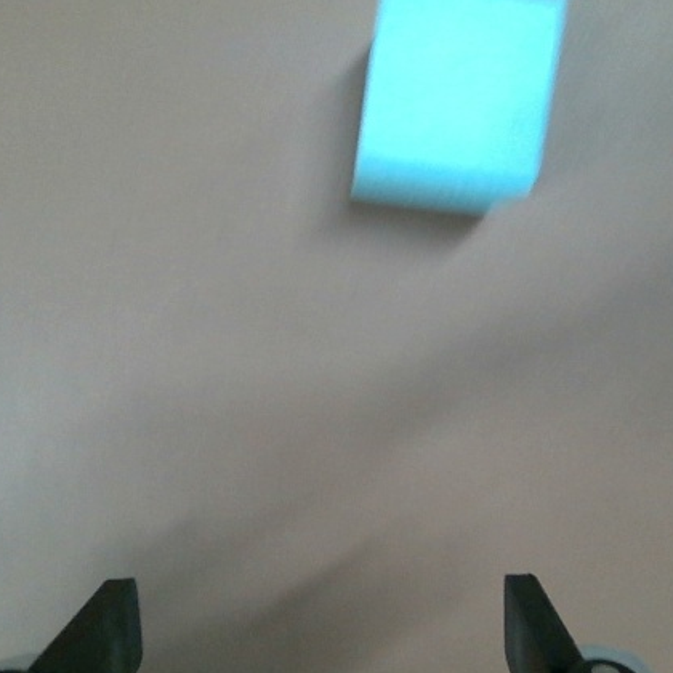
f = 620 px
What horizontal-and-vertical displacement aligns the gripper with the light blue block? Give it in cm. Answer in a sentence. It needs 4.3 cm right and 15.4 cm up.
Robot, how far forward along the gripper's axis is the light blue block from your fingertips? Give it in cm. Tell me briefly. Estimated 4.9 cm.
